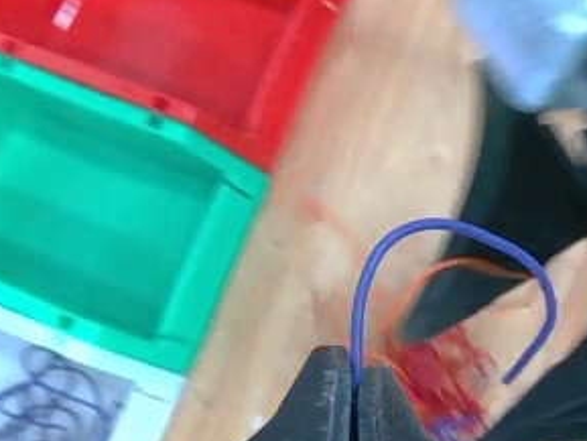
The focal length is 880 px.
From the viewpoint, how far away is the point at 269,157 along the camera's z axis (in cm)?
49.9

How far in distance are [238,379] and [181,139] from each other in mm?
145

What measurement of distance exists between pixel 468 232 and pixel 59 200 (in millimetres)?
326

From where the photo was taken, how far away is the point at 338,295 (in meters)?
0.515

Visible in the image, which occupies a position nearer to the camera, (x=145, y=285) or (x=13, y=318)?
(x=13, y=318)

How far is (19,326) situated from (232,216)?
0.412 feet

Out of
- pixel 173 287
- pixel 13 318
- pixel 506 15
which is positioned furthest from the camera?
pixel 173 287

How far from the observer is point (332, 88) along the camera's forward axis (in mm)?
540

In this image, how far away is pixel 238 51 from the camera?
54.8 cm

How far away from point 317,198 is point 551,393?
286mm

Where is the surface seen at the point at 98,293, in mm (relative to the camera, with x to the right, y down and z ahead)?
(-114, 44, 528)

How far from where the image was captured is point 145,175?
0.541m

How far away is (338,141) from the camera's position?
533 mm

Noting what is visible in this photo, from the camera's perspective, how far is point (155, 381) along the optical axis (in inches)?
18.65

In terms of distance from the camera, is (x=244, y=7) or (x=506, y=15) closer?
(x=506, y=15)

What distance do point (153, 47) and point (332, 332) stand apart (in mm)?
208

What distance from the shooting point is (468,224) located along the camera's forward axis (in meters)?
0.286

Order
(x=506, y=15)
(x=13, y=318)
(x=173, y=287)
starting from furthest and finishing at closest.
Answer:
1. (x=173, y=287)
2. (x=13, y=318)
3. (x=506, y=15)

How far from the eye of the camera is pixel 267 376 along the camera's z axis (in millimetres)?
511

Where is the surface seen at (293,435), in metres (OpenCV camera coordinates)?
(0.000, 0.025, 0.102)

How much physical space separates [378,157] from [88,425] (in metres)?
0.232

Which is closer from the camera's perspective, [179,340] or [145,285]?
[179,340]

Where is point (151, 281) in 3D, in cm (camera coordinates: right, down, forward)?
(-8.3, 3.7, 52.7)
